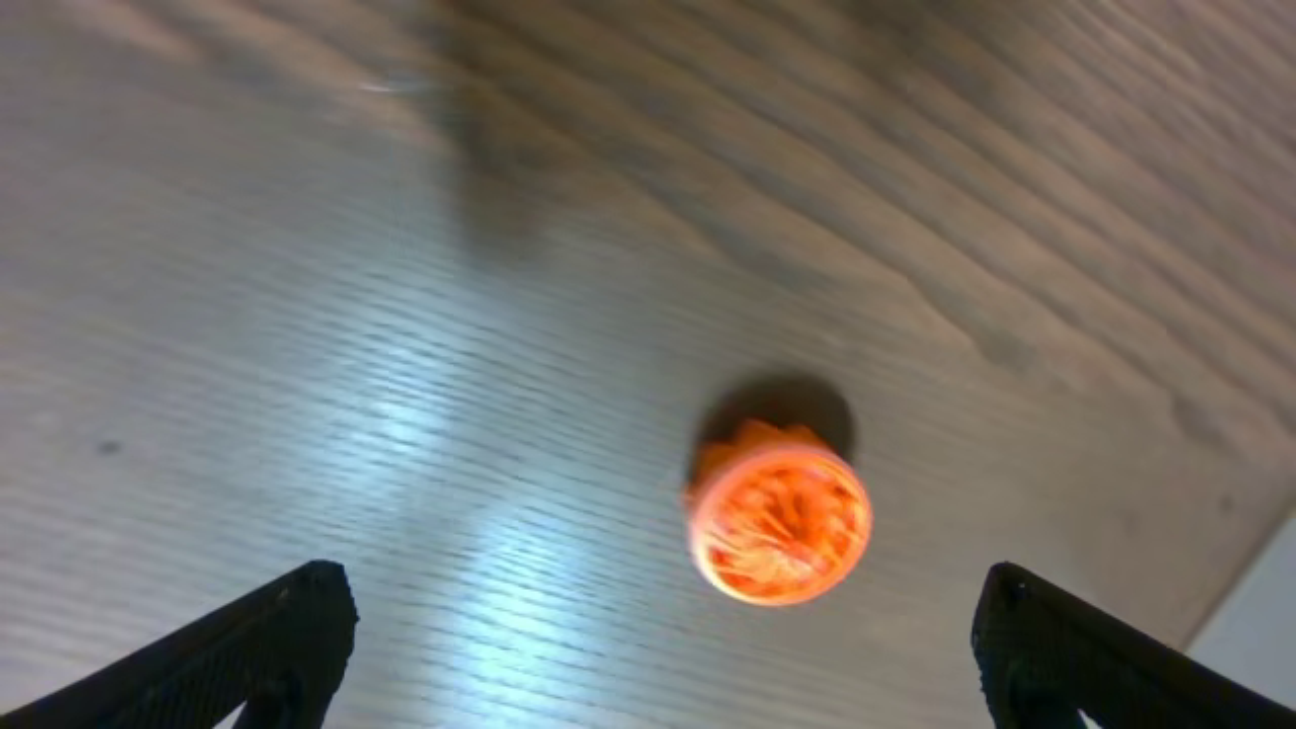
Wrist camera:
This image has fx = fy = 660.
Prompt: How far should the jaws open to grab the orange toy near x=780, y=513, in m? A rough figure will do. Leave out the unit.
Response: 0.05

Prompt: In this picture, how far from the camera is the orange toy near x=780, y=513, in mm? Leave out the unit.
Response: 187

